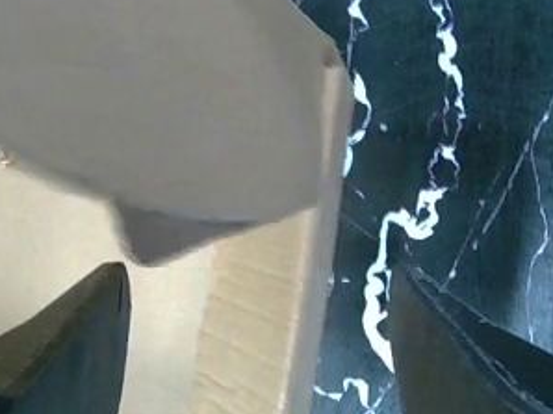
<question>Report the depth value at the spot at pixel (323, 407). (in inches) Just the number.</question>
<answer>12.1</answer>
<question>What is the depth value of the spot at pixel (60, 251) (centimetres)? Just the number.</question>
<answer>33.4</answer>
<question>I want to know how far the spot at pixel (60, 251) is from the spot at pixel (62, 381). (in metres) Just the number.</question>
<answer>0.244</answer>
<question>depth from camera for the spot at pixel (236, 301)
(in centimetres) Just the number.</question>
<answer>26.5</answer>
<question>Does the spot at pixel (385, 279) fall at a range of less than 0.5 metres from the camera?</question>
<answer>yes</answer>
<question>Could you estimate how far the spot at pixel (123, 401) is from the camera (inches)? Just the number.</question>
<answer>13.0</answer>
